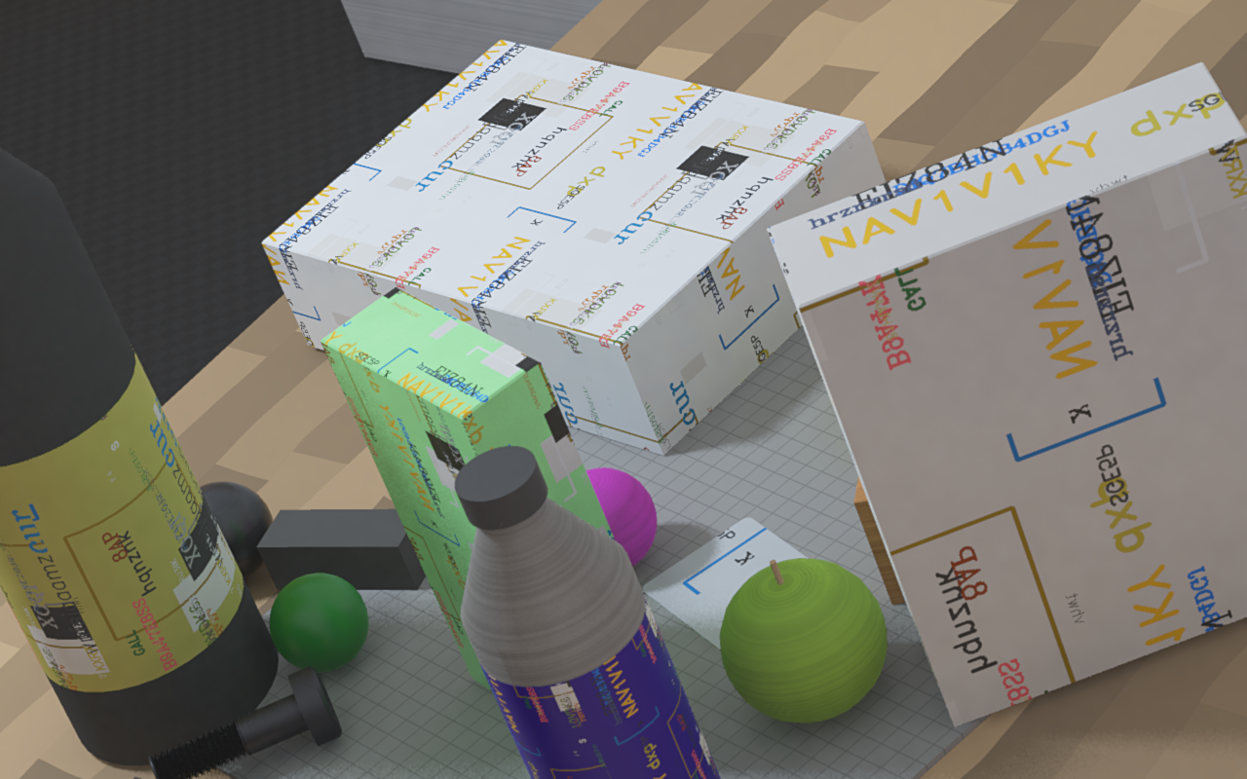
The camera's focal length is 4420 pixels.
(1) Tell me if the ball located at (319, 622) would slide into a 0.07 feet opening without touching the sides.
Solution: Nope.
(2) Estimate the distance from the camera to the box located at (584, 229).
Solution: 6.1 feet.
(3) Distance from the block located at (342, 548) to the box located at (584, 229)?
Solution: 0.6 feet.
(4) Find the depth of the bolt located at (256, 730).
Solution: 5.7 feet.
